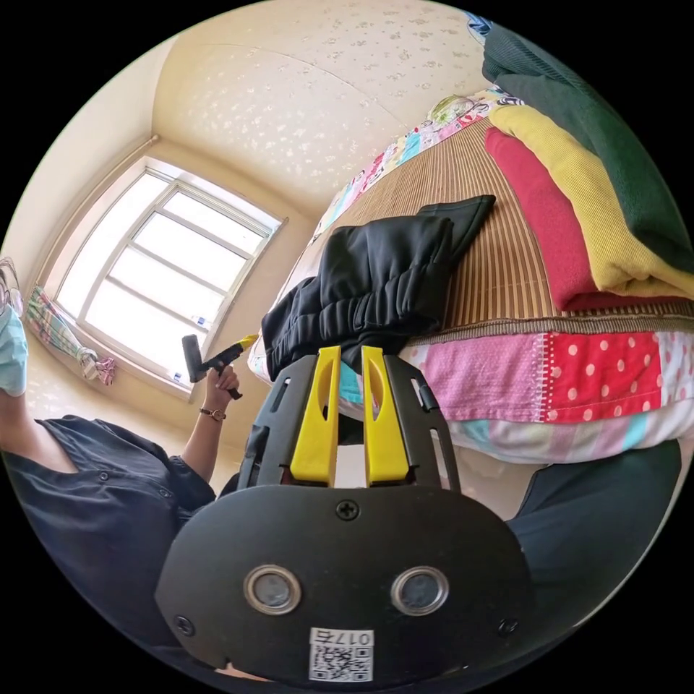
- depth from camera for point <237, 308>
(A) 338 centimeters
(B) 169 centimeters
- (B)
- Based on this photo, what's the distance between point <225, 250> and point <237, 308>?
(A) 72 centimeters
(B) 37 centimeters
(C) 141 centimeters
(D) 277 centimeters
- (A)
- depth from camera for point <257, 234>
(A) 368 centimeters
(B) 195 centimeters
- (B)
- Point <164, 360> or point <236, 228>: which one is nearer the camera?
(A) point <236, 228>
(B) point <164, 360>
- (B)
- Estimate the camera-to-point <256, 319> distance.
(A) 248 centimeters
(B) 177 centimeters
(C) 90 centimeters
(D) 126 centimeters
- (B)
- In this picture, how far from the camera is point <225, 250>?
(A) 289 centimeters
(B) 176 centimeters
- (B)
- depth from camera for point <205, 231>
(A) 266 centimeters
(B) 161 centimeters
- (B)
